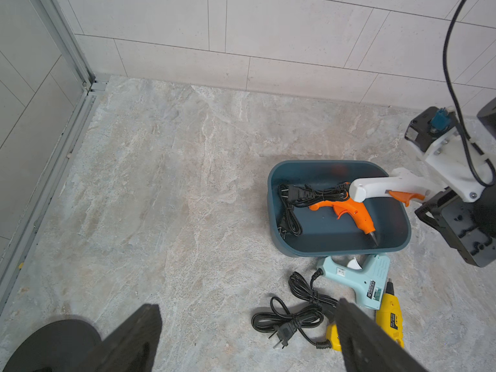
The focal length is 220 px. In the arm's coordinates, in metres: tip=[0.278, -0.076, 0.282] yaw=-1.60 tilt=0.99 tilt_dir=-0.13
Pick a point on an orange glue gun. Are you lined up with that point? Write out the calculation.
Orange glue gun: at (351, 212)
Spot straight below the gripper: (223, 317)
Offset right in the image ≈ 0.237 m
Offset up in the image ≈ 0.165 m
Image right, in the arm's axes = (cos(yaw), sin(yaw)) = (cos(-1.60), sin(-1.60)) = (-0.029, -1.000)
Image up, in the arm's axes = (-sin(yaw), cos(yaw)) = (1.000, -0.029)
Move = offset right × image right + offset up × image up = 0.237 × (-0.029, -1.000) + 0.165 × (1.000, -0.029) = (0.158, -0.242) m
Goal = tip + move = (0.278, -0.076) + (0.158, -0.242) = (0.436, -0.318) m
Length of the move = √(0.158² + (-0.242)²) = 0.289 m
Lined up (within 0.02 m)? 0.289 ≥ 0.02, so no
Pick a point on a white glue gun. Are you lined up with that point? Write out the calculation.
White glue gun: at (382, 187)
Spot straight below the gripper: (223, 317)
Offset right in the image ≈ 0.213 m
Offset up in the image ≈ 0.150 m
Image right, in the arm's axes = (cos(yaw), sin(yaw)) = (cos(-1.60), sin(-1.60)) = (-0.029, -1.000)
Image up, in the arm's axes = (-sin(yaw), cos(yaw)) = (1.000, -0.029)
Move = offset right × image right + offset up × image up = 0.213 × (-0.029, -1.000) + 0.150 × (1.000, -0.029) = (0.144, -0.217) m
Goal = tip + move = (0.278, -0.076) + (0.144, -0.217) = (0.422, -0.293) m
Length of the move = √(0.144² + (-0.217)²) = 0.260 m
Lined up (within 0.02 m)? 0.260 ≥ 0.02, so no
